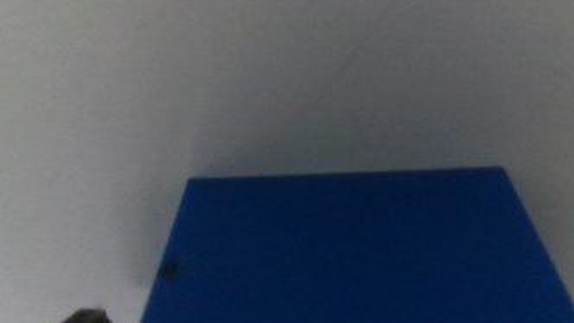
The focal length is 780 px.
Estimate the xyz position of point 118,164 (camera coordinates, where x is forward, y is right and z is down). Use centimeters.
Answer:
(12.4, -2.7, 0.1)

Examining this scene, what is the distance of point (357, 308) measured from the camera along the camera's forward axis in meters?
0.087

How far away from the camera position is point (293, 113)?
0.119m

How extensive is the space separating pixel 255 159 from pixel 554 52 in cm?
4.8

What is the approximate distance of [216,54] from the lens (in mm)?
116

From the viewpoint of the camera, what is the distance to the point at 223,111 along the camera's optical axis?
120mm

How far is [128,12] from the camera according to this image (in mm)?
115

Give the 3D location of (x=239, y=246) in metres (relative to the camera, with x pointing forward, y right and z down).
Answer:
(0.100, -0.006, 0.011)

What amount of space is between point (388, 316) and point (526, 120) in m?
0.048

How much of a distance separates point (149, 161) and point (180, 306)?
0.040m

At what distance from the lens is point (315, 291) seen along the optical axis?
91 millimetres

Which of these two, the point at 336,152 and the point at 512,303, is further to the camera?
the point at 336,152

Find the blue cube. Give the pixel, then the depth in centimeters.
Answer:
[360,316], 8.6 centimeters

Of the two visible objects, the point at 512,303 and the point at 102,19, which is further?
the point at 102,19

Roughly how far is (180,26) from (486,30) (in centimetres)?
4.5

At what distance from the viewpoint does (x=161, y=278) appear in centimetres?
9.4

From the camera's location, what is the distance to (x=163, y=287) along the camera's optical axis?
0.092 metres
